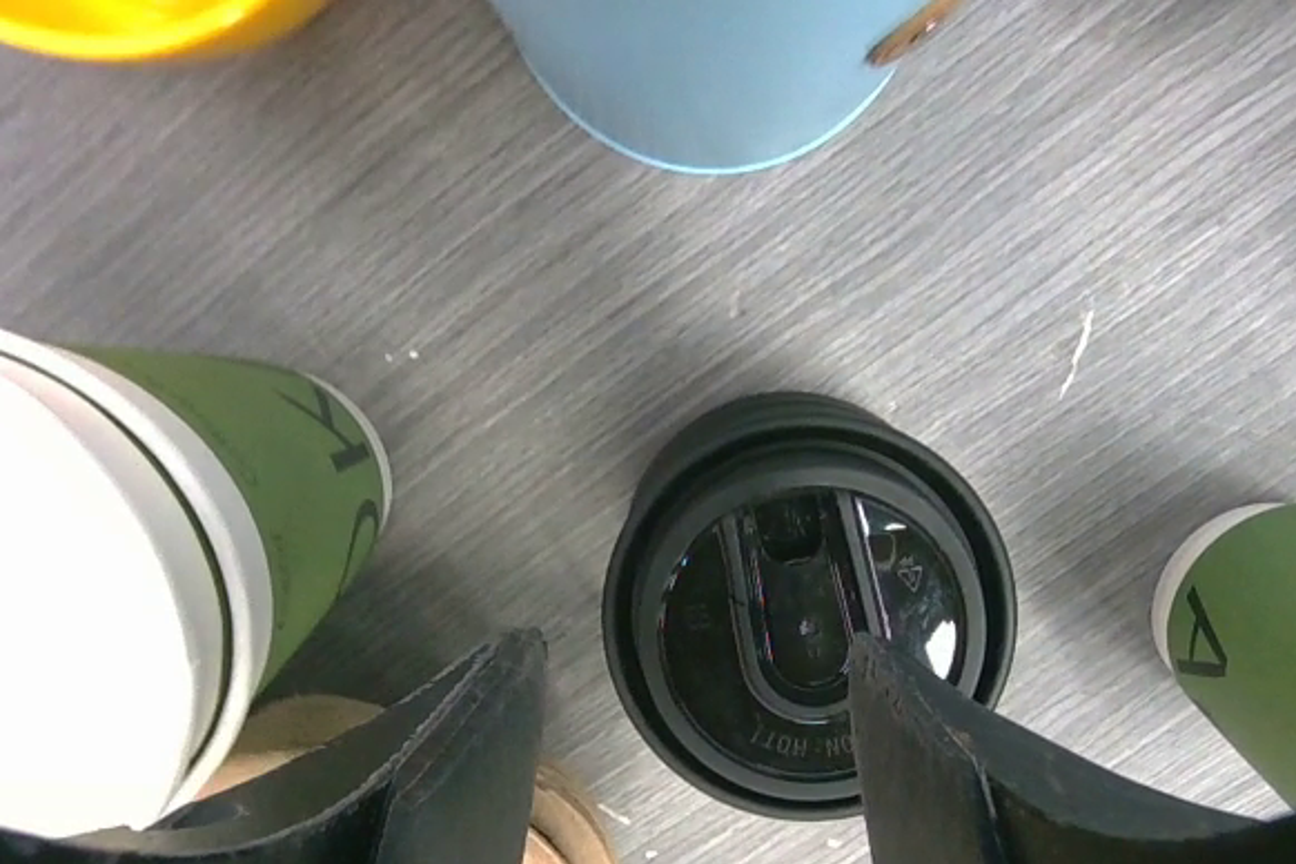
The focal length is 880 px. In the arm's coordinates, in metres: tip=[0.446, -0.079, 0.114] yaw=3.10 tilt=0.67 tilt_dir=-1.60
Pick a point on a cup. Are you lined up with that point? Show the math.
Cup: at (1288, 606)
Spot straight below the gripper: (697, 604)
Gap right in the picture ≈ 0.129 m
Gap up in the picture ≈ -0.005 m
Picture right, in the arm's axes = (cos(yaw), sin(yaw)) = (cos(3.10), sin(3.10)) = (-0.999, 0.042)
Picture up, in the arm's axes = (-sin(yaw), cos(yaw)) = (-0.042, -0.999)
Move = gap right · picture right + gap up · picture up = 0.129 · (-0.999, 0.042) + (-0.005) · (-0.042, -0.999) = (-0.129, 0.010) m
Goal = tip + move = (0.446, -0.079) + (-0.129, 0.010) = (0.317, -0.069) m
Distance to move = √((-0.129)² + 0.010²) = 0.129 m
Lined up (within 0.02 m)? 0.129 ≥ 0.02, so no
